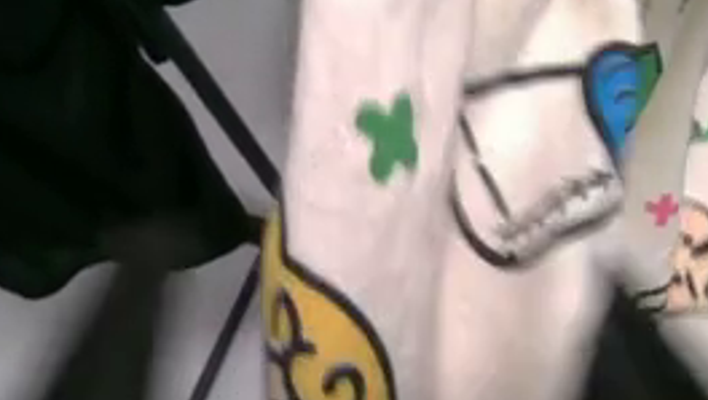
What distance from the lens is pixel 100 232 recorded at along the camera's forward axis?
814 millimetres

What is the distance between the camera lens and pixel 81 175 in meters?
0.747

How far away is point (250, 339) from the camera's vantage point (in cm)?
119.3

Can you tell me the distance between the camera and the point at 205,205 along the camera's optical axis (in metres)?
0.849

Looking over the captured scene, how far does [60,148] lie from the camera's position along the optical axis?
0.711 metres

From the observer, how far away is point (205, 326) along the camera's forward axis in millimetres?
1229

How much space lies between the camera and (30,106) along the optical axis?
66.5 cm

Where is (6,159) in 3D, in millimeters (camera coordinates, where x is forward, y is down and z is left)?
(705, -33, 288)

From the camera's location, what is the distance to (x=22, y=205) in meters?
0.754

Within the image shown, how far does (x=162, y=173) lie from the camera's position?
0.785m

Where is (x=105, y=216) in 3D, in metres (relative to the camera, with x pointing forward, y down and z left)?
(0.801, 0.016, 0.232)

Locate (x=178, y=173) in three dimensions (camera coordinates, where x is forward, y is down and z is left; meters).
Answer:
(0.797, -0.024, 0.162)
